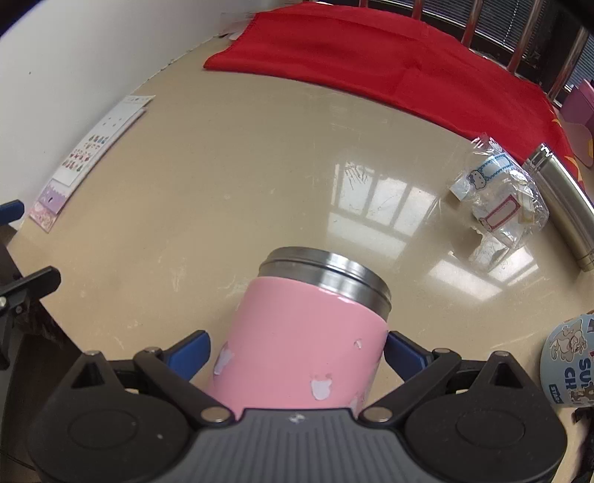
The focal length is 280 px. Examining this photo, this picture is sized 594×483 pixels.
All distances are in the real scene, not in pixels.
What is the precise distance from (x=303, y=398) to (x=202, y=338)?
5.6cm

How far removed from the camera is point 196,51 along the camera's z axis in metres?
0.388

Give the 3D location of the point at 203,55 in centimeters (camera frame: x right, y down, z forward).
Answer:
(-17.7, -39.4, 37.4)

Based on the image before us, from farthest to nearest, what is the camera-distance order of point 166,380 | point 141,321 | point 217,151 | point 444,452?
point 217,151 → point 141,321 → point 166,380 → point 444,452

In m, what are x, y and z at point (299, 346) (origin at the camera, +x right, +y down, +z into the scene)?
(0.000, 0.028, 0.098)

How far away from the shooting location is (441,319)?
0.191m

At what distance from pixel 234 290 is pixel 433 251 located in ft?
0.539

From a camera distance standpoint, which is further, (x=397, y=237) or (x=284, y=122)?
(x=284, y=122)

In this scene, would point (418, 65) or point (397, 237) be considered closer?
point (397, 237)

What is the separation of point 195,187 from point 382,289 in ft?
0.674

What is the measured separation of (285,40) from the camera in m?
0.345

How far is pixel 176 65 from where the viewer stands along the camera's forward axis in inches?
14.42

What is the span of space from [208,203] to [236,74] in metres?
0.248

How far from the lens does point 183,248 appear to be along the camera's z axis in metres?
0.219

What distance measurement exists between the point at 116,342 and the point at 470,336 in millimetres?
288

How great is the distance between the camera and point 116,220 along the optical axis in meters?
0.233

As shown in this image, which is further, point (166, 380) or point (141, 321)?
point (141, 321)

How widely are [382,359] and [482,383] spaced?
0.126m

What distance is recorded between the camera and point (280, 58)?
0.332 m

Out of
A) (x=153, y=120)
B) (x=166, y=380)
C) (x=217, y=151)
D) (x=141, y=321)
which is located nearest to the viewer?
(x=166, y=380)

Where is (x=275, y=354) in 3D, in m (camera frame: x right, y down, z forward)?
(-0.009, 0.031, 0.099)

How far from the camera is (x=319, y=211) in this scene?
9.01 inches

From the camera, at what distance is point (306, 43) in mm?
337
